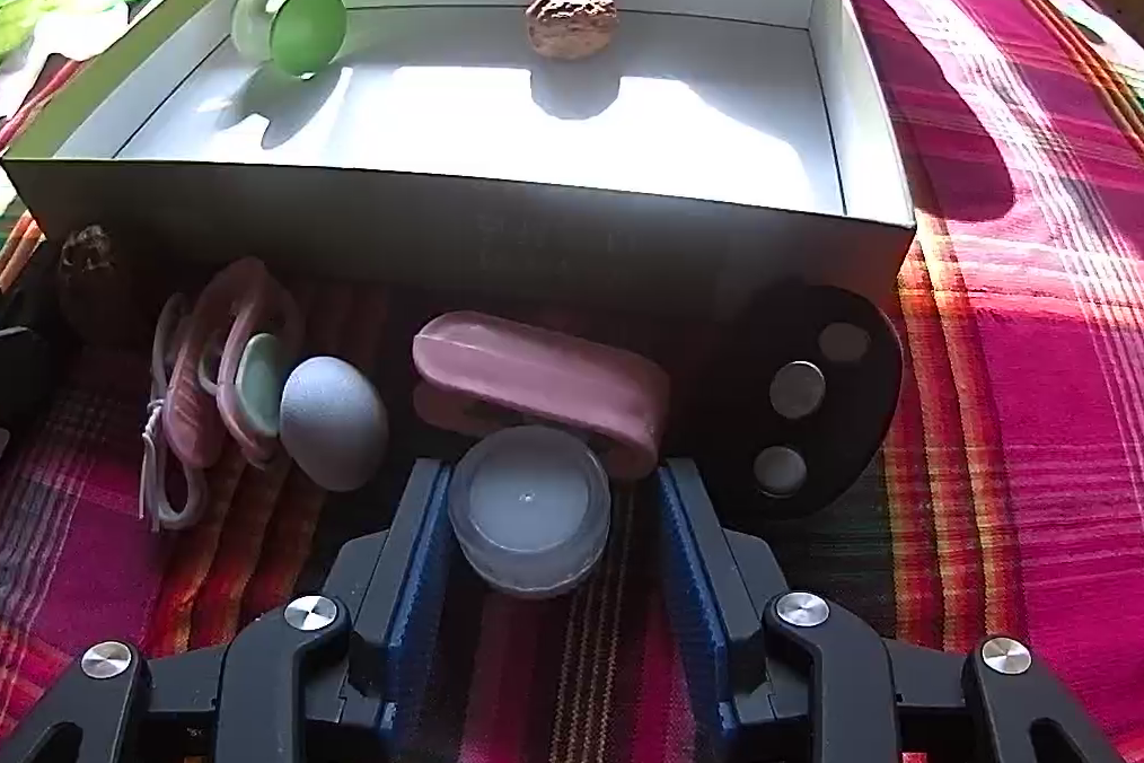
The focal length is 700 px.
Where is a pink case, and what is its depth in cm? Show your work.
Position in the image: (492, 375)
Edge pixels: (412, 354), (662, 426)
Apparent span = √((662 - 412)² + (426 - 354)²) = 260 px
True span ≈ 4.6 cm
Depth = focal length × true span / apparent span = 700 × 4.6 / 260 = 12.4 cm
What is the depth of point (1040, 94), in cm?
21.4
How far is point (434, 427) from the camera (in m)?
0.142
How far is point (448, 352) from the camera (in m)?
0.124
